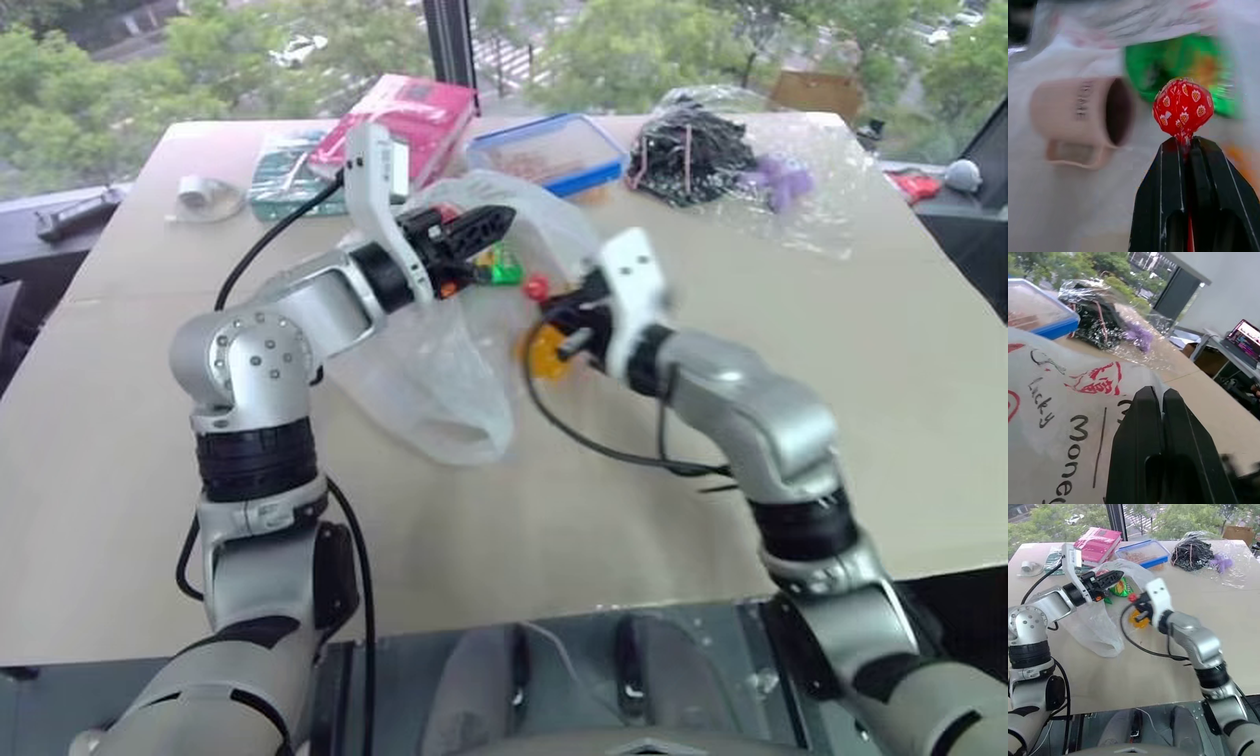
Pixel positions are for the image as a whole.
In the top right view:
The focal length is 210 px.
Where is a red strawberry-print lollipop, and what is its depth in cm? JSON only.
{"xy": [1182, 107], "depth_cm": 9.2}
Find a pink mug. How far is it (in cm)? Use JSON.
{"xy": [1084, 113], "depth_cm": 20.1}
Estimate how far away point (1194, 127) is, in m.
0.095
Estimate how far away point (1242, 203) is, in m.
0.059
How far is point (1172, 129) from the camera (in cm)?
9.4
